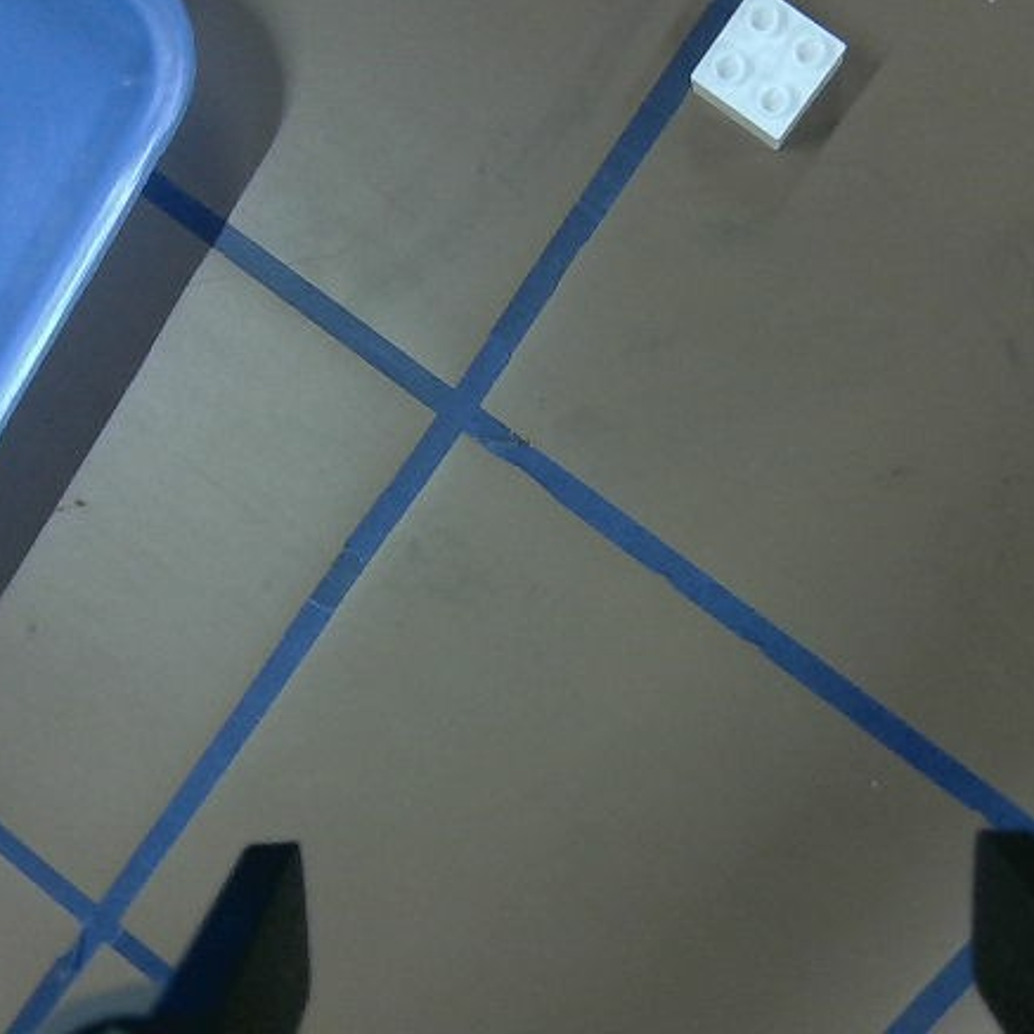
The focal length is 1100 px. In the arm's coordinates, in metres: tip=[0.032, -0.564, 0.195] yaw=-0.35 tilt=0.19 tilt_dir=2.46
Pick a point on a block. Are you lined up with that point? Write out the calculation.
Block: at (770, 62)
Where the gripper would land: (699, 612)
Error right in the picture: about 0.023 m
Error up in the picture: about 0.164 m
Picture right, in the arm's axes = (cos(yaw), sin(yaw)) = (cos(-0.35), sin(-0.35)) = (0.939, -0.343)
Picture up, in the arm's axes = (-sin(yaw), cos(yaw)) = (0.343, 0.939)
Move = error right * picture right + error up * picture up = 0.023 * (0.939, -0.343) + 0.164 * (0.343, 0.939) = (0.078, 0.146) m
Goal = tip + move = (0.032, -0.564) + (0.078, 0.146) = (0.110, -0.418) m
Length of the move = sqrt(0.078^2 + 0.146^2) = 0.166 m
Lined up (within 0.02 m)? 0.166 >= 0.02, so no
